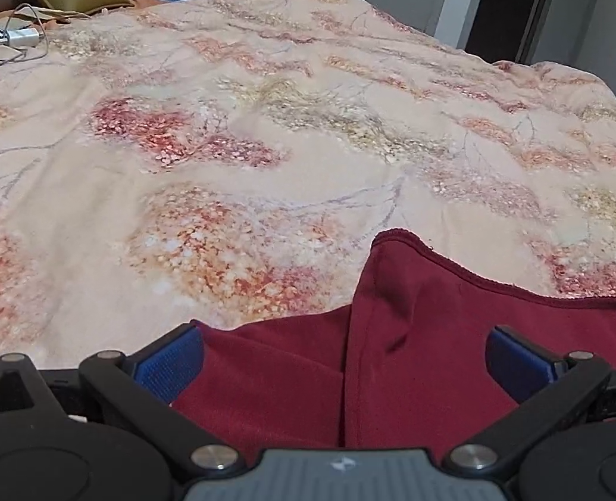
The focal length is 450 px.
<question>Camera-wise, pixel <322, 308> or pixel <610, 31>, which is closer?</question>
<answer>pixel <322, 308></answer>
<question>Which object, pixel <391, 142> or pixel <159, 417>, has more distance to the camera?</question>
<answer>pixel <391, 142></answer>
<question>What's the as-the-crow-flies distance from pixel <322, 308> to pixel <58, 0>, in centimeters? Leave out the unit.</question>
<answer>147</answer>
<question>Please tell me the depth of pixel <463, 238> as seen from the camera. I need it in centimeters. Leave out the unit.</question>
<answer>41</answer>
